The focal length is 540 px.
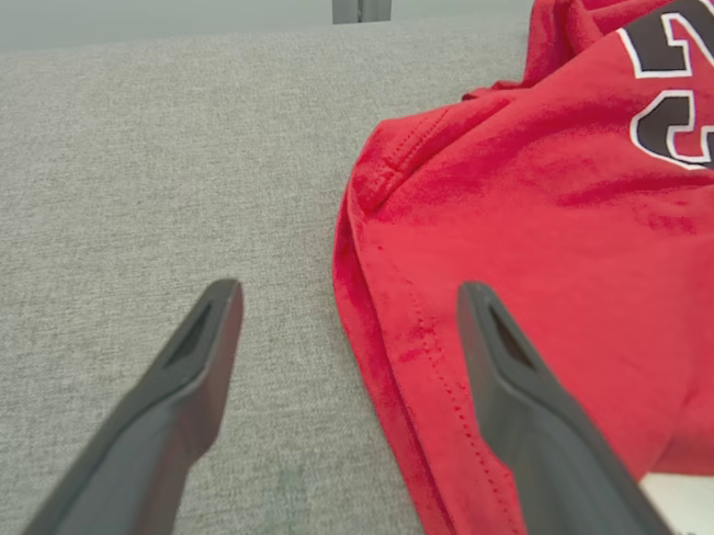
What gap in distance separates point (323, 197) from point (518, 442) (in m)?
0.153

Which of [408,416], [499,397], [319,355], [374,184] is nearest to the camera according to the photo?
[499,397]

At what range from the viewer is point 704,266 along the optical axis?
0.185 m

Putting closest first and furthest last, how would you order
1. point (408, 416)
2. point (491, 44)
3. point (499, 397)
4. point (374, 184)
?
point (499, 397)
point (408, 416)
point (374, 184)
point (491, 44)

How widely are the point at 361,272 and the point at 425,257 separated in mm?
28

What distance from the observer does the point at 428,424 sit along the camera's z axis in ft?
0.455

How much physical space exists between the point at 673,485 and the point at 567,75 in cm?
15.0

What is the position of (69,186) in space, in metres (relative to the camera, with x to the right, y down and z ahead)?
(-0.122, -0.034, 0.221)

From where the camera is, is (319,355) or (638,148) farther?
(638,148)

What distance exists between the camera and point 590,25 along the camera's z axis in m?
0.230

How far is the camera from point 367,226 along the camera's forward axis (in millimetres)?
192

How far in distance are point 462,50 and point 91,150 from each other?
0.718 feet

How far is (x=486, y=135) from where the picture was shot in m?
0.203

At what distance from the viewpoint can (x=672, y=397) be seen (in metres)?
0.142

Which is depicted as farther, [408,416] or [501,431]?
[408,416]

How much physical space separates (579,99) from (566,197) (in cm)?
3.9

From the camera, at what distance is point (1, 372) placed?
0.518 ft

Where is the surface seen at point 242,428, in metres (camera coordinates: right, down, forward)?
(-0.032, 0.045, 0.150)

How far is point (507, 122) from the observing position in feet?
0.671

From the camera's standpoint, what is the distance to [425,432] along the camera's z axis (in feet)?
0.451

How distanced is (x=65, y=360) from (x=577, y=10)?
9.49 inches

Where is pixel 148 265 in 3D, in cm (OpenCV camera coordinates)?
(-7.5, -0.1, 19.0)

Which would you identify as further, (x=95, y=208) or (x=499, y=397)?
(x=95, y=208)
